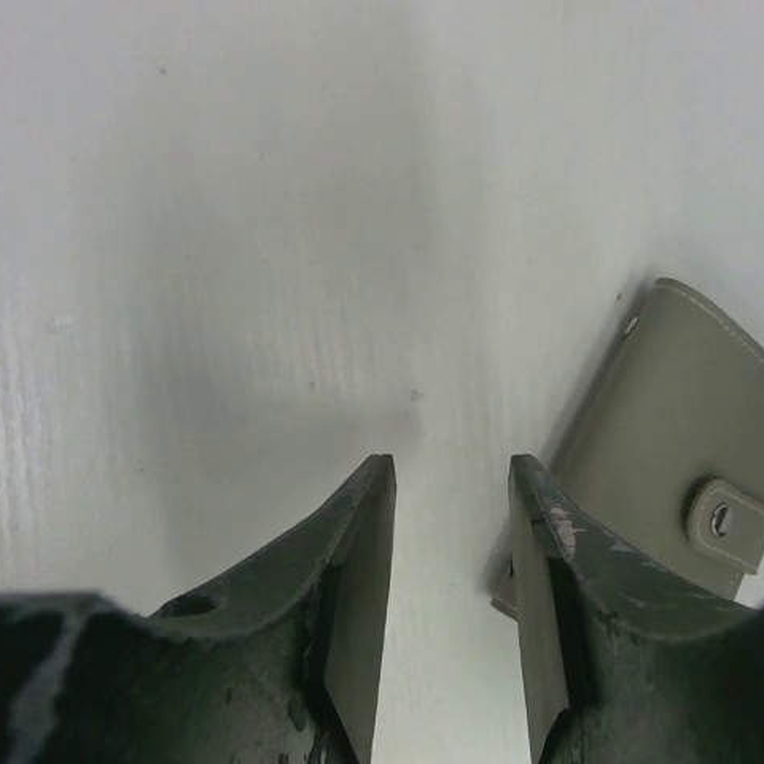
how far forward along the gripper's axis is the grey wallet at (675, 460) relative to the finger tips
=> 27 millimeters
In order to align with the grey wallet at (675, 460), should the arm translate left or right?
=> Right
